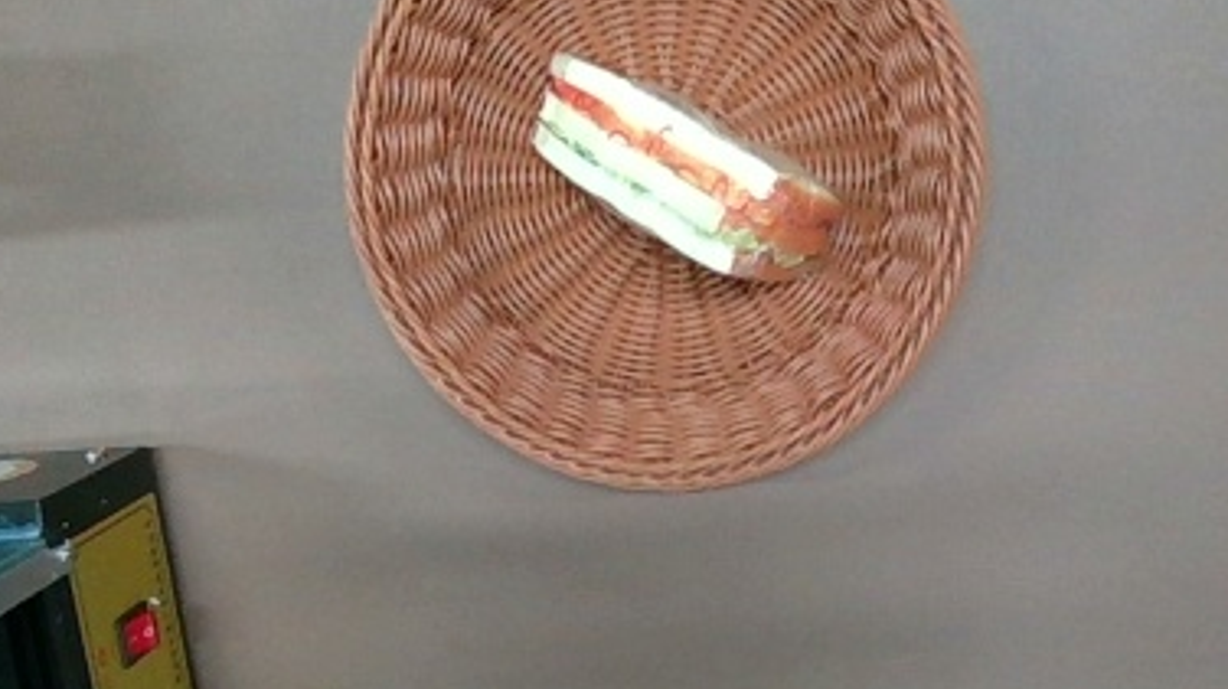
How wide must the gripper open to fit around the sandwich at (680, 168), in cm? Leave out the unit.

5.2

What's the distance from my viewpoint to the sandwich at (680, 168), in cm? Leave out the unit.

52.7

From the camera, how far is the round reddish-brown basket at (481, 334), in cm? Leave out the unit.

62.8

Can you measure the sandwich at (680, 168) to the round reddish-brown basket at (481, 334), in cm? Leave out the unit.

15.3

